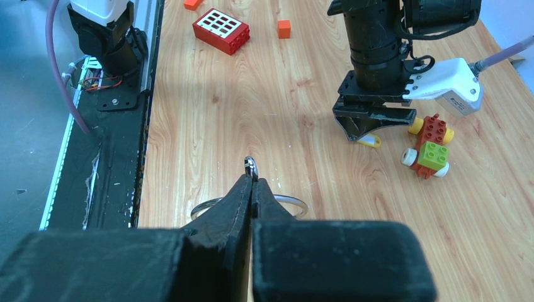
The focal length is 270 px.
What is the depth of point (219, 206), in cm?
10.2
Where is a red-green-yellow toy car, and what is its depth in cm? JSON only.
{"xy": [429, 148], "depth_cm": 39.3}
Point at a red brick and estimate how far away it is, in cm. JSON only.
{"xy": [221, 30], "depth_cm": 53.1}
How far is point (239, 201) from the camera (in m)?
0.106
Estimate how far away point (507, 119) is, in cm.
47.4
